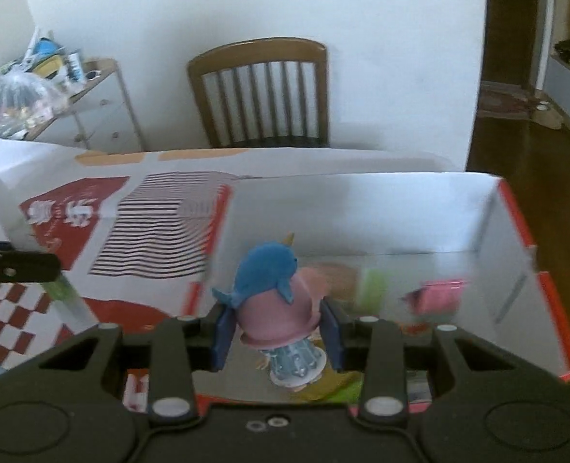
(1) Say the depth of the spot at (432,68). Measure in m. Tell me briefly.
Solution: 1.028 m or so.
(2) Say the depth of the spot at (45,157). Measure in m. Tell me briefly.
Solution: 0.691 m or so.
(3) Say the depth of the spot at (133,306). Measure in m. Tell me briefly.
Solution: 0.379 m or so.
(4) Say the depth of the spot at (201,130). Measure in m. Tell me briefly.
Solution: 1.302 m or so.
